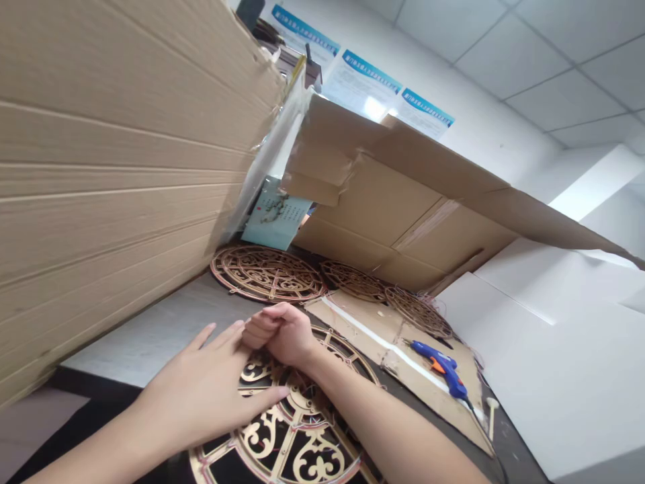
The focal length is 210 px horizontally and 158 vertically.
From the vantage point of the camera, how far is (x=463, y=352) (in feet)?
1.785

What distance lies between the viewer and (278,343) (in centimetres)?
28.5

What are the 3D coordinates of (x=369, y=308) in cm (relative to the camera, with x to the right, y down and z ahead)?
(12.4, 23.3, 55.7)

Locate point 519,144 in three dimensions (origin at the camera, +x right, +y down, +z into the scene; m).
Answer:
(1.795, -1.178, 1.849)

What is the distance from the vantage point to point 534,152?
6.179 ft

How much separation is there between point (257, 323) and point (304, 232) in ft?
1.669

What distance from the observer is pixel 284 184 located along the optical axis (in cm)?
59.1

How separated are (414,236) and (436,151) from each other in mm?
365

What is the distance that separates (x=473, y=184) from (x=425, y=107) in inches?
73.80

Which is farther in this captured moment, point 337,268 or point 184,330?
point 337,268

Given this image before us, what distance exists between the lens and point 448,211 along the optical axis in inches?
25.89

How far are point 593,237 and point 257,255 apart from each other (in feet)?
2.843

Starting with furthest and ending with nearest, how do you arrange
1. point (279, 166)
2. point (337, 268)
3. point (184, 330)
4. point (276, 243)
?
1. point (337, 268)
2. point (276, 243)
3. point (279, 166)
4. point (184, 330)

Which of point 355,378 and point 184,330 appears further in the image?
point 184,330

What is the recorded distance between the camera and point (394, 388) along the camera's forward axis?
1.174 ft

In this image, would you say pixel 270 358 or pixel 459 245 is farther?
pixel 459 245

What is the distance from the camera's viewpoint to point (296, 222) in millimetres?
642

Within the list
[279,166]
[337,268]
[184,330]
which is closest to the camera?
[184,330]

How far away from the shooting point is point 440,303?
0.789 metres

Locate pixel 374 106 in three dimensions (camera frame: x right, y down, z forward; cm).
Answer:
(44.7, -153.1, 181.5)

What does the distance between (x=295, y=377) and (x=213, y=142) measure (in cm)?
39.6

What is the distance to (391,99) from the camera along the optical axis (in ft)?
5.740

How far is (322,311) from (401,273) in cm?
46.3
